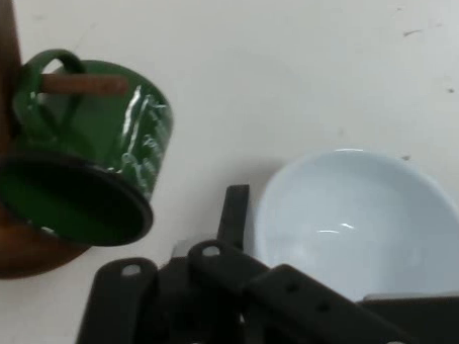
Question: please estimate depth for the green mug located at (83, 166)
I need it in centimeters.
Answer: 30.9 cm

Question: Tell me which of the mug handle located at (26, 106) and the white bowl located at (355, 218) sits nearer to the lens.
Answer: the mug handle

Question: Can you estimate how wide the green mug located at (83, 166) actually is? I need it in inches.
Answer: 3.0 in

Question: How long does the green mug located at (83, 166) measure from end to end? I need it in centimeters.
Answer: 11.3 cm

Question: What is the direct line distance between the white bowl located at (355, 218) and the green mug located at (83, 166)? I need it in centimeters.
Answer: 20.4 cm

